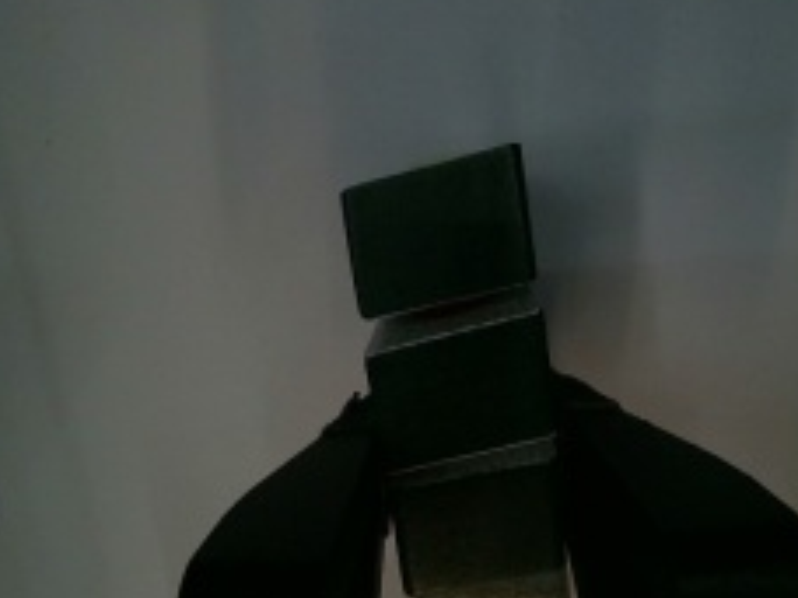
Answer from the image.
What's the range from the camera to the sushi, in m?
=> approximately 0.104 m
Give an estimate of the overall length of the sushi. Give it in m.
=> approximately 0.033 m
